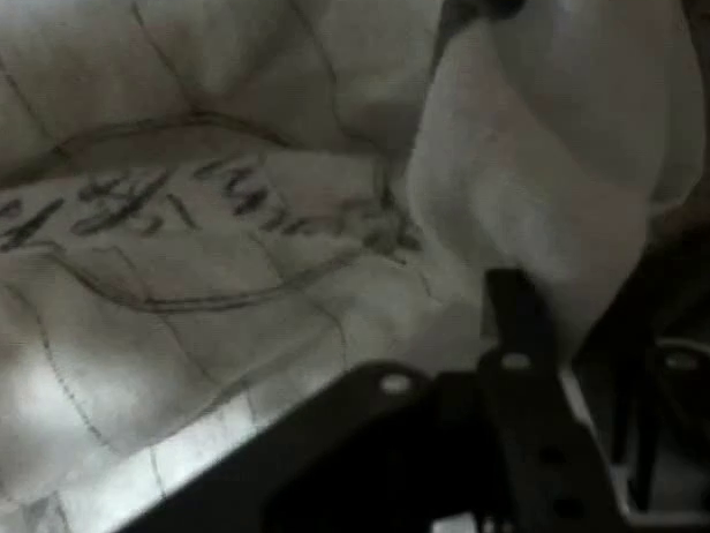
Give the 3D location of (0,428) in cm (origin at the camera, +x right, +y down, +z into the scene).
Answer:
(-9.9, 4.5, 24.5)

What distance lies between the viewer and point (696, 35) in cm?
22.5

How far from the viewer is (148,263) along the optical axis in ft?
0.780

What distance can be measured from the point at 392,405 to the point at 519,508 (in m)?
0.029

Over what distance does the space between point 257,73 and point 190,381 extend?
0.288ft

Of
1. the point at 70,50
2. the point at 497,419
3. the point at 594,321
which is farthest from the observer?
the point at 70,50

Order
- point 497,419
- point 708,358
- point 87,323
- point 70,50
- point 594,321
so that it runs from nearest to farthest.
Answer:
point 497,419 < point 708,358 < point 594,321 < point 70,50 < point 87,323

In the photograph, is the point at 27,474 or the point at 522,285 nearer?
the point at 522,285

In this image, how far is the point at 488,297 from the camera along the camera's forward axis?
0.157m

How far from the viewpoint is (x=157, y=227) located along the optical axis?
22.6cm

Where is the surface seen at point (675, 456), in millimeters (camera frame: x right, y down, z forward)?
(43, 25, 112)

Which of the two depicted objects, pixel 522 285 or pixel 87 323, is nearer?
pixel 522 285

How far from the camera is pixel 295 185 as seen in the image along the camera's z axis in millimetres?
224

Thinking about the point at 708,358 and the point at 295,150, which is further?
the point at 295,150

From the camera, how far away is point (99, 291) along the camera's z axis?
24.2 centimetres

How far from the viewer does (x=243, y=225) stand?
22.8 cm

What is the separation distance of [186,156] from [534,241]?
108 millimetres

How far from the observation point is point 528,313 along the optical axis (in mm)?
146

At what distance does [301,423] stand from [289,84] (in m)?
0.132

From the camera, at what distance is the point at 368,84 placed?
0.726ft

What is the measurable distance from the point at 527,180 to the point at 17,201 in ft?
0.442

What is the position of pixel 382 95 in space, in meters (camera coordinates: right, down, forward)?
(0.007, -0.045, 0.222)

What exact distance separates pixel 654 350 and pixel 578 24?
0.080 meters
